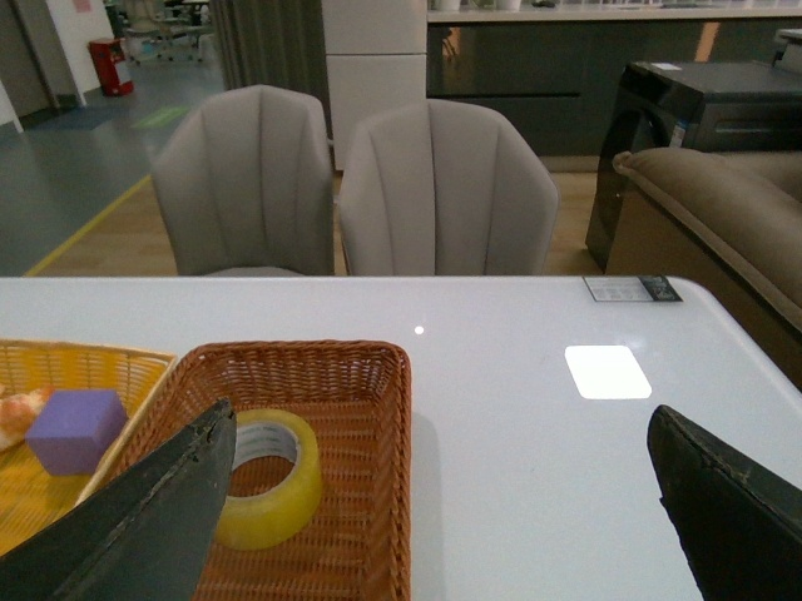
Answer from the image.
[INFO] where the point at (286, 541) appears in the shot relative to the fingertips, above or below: below
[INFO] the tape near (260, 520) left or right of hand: left
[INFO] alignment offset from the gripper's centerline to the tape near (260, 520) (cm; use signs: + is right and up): (-11.9, -27.0)
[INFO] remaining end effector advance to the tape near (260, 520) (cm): 17.7
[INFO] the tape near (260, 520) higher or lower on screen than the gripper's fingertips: lower
